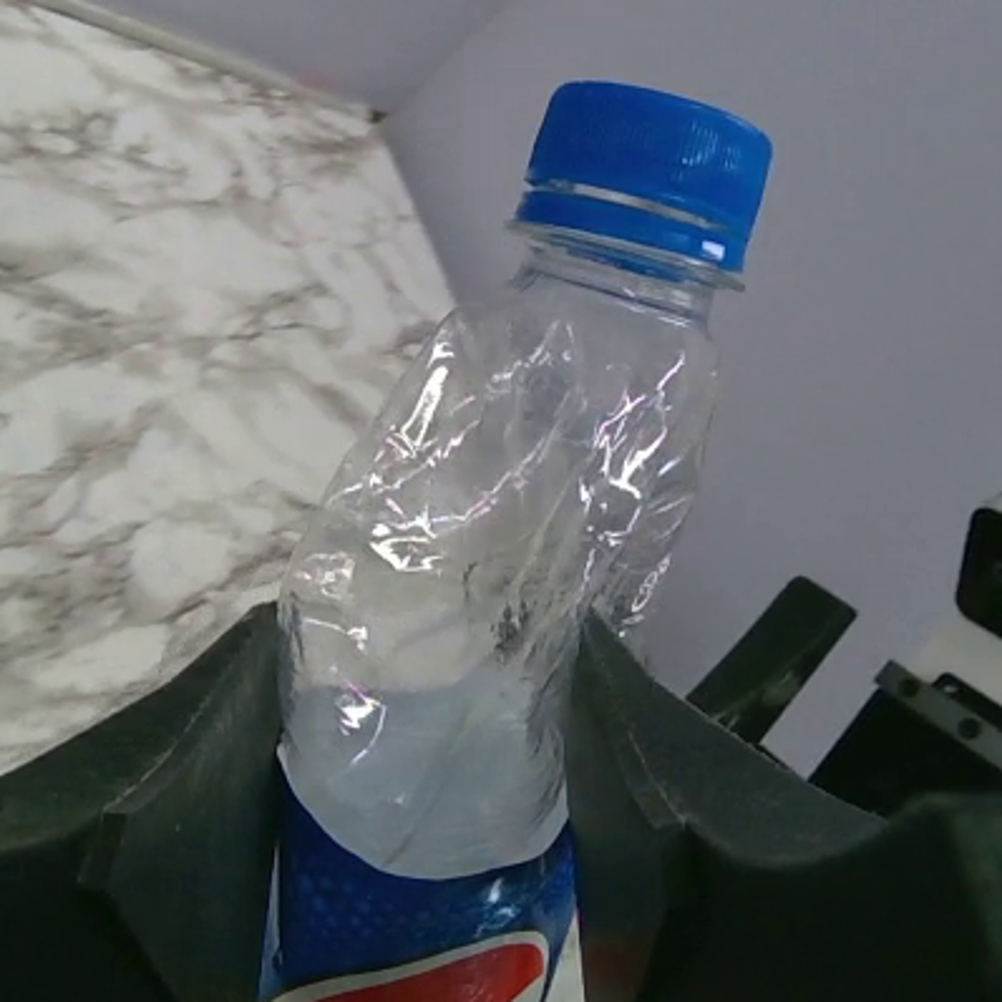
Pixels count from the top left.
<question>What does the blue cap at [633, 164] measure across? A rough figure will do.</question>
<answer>2 centimeters</answer>
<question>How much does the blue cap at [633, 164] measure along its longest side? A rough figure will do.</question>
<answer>3 centimeters</answer>
